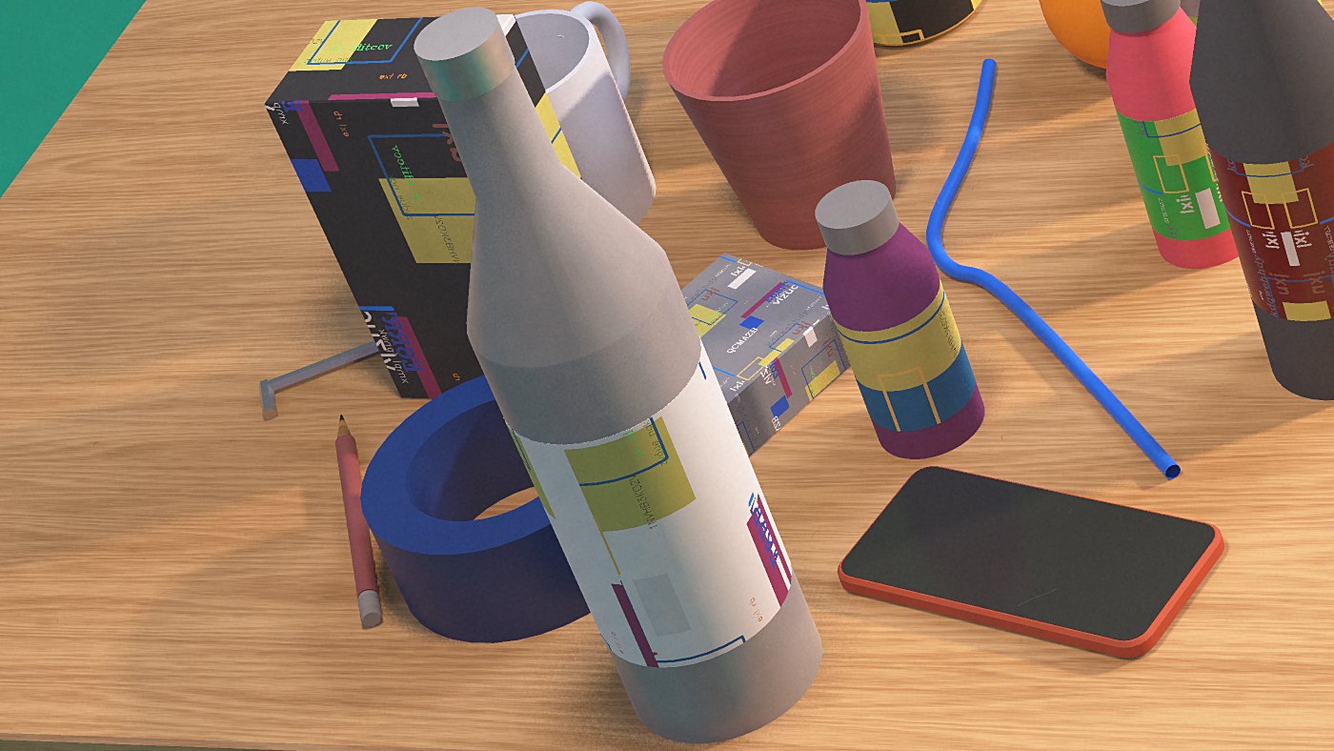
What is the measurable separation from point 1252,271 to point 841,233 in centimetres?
15.6

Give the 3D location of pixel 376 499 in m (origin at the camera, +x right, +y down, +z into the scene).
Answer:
(-0.116, 0.050, 1.526)

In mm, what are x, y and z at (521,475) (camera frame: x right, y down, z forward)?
(-60, 41, 1578)

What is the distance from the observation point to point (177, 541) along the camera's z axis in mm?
1632

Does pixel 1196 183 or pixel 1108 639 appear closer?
pixel 1108 639

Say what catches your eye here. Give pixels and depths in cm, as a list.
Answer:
- cup (788, 122): 159.6 cm

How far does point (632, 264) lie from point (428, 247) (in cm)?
28.2

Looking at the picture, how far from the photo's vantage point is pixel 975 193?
164.3 centimetres

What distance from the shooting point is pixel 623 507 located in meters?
1.354

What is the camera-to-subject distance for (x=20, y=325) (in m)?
1.810

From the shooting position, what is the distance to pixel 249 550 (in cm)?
161.1

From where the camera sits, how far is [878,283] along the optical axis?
1.466 meters

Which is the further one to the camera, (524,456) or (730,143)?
(730,143)

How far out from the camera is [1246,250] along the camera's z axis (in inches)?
56.49

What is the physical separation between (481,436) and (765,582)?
0.676 feet

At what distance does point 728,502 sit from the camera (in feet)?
4.504

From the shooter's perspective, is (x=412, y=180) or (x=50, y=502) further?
(x=50, y=502)

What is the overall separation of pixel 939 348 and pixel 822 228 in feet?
0.229
